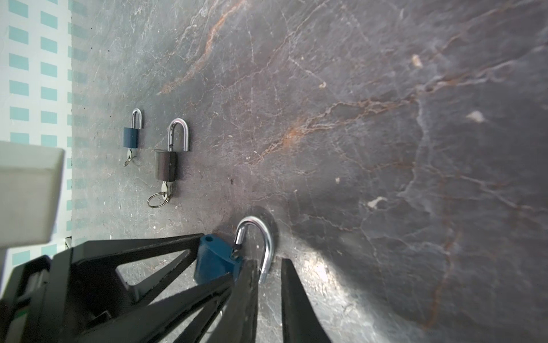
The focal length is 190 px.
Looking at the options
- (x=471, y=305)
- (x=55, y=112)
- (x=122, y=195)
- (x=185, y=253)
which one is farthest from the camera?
(x=55, y=112)

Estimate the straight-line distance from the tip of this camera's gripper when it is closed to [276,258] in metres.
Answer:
0.03

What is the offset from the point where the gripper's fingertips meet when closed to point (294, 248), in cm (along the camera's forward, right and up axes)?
(2.3, 1.7, 0.2)

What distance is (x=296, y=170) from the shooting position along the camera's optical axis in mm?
116

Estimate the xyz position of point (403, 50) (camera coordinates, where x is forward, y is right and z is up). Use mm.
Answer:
(84, 59, 47)

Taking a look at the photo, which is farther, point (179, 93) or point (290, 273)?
point (179, 93)

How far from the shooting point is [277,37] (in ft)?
0.40

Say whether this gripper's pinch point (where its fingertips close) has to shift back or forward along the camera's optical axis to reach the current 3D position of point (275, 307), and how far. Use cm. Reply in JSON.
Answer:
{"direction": "forward", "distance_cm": 3.2}

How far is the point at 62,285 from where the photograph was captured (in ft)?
0.34

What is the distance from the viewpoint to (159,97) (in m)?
0.22

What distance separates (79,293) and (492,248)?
0.20m

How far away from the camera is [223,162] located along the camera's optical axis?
15.4cm

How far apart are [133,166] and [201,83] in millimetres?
173

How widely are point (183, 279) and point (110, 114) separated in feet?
0.95

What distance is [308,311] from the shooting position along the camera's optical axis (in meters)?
0.06

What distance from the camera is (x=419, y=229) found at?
0.08 meters

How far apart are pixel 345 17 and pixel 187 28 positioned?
0.15 m

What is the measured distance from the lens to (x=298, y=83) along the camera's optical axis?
0.375ft

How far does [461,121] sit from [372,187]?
4.0 cm

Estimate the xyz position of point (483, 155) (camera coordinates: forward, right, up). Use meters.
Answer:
(0.070, 0.079, 0.003)

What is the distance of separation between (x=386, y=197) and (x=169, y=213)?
20.3cm

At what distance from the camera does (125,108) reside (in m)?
0.28

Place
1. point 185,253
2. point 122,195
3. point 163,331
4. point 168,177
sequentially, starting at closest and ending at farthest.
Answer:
point 163,331
point 185,253
point 168,177
point 122,195

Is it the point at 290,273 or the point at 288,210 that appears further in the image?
the point at 288,210

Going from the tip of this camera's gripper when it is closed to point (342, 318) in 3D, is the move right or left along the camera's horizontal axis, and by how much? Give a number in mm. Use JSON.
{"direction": "right", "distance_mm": 39}

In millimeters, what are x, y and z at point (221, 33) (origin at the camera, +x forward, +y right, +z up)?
(154, -38, 98)

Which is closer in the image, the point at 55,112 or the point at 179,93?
the point at 179,93
